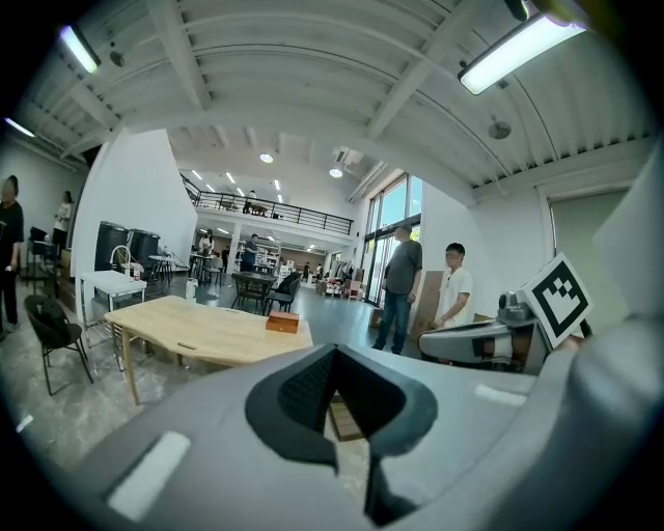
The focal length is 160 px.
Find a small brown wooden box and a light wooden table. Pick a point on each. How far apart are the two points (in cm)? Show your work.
Small brown wooden box: pixel (281, 322), depth ≈ 118.0 cm
Light wooden table: pixel (196, 331), depth ≈ 72.3 cm
Difference in the image plane ≈ 41.1 cm
Depth difference = 118.0 - 72.3 = 45.7 cm
Distance = √(difference in the image plane² + depth difference²) = √(41.1² + 45.7²) = 61.5 cm
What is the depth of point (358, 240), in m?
6.295
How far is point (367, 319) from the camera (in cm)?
345.1
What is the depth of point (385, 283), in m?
1.948
